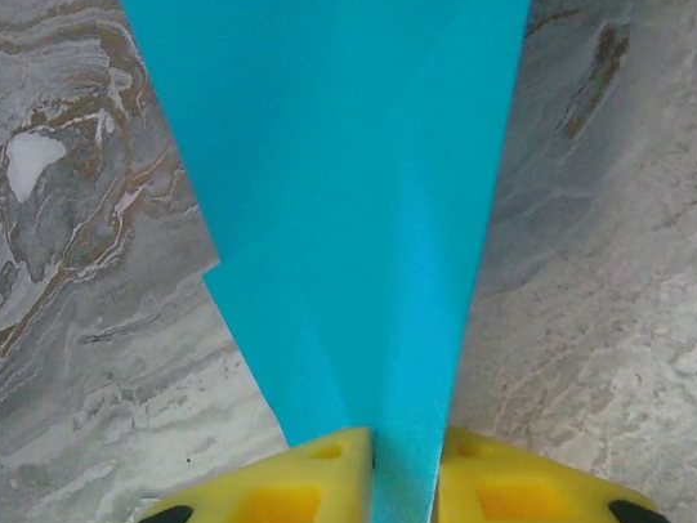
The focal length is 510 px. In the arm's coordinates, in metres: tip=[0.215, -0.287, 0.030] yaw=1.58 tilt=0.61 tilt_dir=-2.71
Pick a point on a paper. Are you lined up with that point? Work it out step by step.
Paper: pixel (357, 147)
Where the gripper would land if lowered straight down: (396, 453)
Error right in the image: about -0.008 m
Error up in the image: about 0.060 m
Image right, in the arm's axes = (cos(yaw), sin(yaw)) = (cos(1.58), sin(1.58)) = (-0.009, 1.000)
Image up, in the arm's axes = (-sin(yaw), cos(yaw)) = (-1.000, -0.009)
Move = error right * image right + error up * image up = -0.008 * (-0.009, 1.000) + 0.060 * (-1.000, -0.009) = (-0.060, -0.009) m
New position = tip + move = (0.215, -0.287) + (-0.060, -0.009) = (0.155, -0.296) m
Distance to move = sqrt((-0.060)^2 + (-0.009)^2) = 0.061 m
Lined up (within 0.02 m)? 0.061 >= 0.02, so no
